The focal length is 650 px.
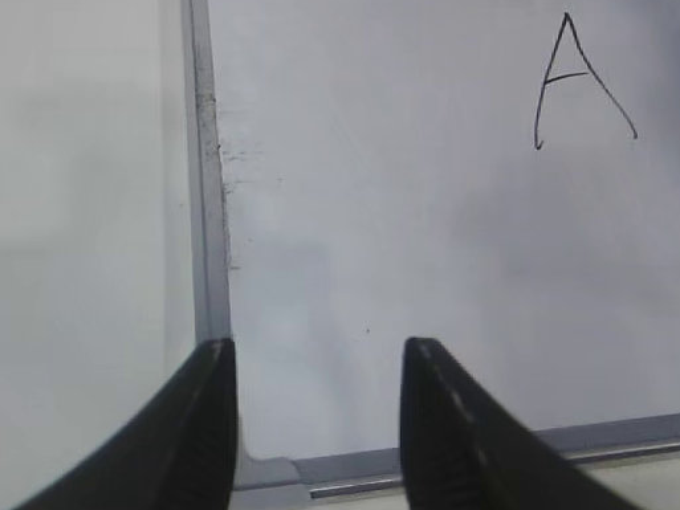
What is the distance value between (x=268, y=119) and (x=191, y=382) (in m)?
0.294

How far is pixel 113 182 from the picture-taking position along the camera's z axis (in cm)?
35.7

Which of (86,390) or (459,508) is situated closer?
(459,508)

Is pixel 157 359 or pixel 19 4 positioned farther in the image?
pixel 19 4

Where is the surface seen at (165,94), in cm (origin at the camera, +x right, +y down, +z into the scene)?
(-10.6, -9.7, 38.6)

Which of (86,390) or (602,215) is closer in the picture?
(86,390)

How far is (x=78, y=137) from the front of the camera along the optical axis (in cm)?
36.8

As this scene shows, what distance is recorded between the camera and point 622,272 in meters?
0.351

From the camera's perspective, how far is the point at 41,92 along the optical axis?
381mm

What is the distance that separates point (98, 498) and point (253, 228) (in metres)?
0.275

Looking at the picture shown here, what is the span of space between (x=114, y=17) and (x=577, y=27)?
301 mm

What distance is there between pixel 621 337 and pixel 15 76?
1.214 ft

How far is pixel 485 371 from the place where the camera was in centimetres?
32.0

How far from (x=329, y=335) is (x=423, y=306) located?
5.0cm

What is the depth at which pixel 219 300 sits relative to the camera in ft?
1.061

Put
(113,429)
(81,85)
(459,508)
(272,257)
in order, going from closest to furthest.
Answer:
1. (459,508)
2. (113,429)
3. (272,257)
4. (81,85)

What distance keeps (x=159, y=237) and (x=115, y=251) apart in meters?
0.023

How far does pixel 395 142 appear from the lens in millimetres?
375

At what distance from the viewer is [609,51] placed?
1.384ft

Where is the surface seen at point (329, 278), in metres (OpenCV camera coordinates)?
(-0.005, 0.012, 0.333)

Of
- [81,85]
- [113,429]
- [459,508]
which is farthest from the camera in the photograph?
[81,85]

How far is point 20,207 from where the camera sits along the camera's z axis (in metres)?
0.345

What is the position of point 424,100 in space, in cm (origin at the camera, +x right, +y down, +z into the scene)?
(5.1, -9.4, 39.2)
